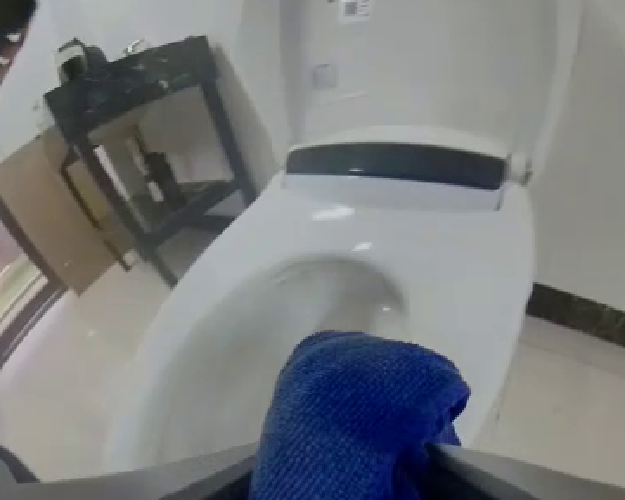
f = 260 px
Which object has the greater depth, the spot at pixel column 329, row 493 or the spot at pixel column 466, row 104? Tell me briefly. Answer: It's the spot at pixel column 466, row 104.
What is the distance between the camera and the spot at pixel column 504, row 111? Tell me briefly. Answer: Close to 0.313 m.
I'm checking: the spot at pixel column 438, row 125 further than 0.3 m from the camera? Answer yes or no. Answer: yes
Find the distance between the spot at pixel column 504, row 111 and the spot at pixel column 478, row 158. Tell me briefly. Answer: About 0.099 m apart.
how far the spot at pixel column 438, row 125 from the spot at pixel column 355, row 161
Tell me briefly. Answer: approx 0.151 m
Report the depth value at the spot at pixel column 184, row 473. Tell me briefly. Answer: Close to 0.061 m.
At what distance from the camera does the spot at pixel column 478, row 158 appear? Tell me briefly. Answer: 0.312 m.
